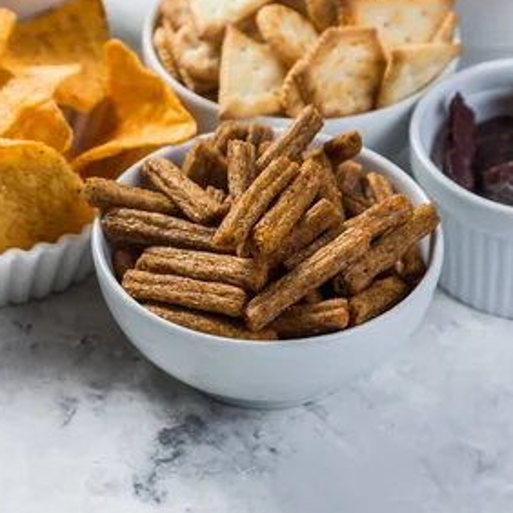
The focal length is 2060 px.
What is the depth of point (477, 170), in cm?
66.7
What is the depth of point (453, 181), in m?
0.656
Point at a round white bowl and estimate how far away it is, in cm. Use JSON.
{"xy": [281, 357], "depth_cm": 59.1}
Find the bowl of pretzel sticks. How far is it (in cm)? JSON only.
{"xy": [268, 261], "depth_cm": 60.1}
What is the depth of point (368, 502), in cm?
60.6
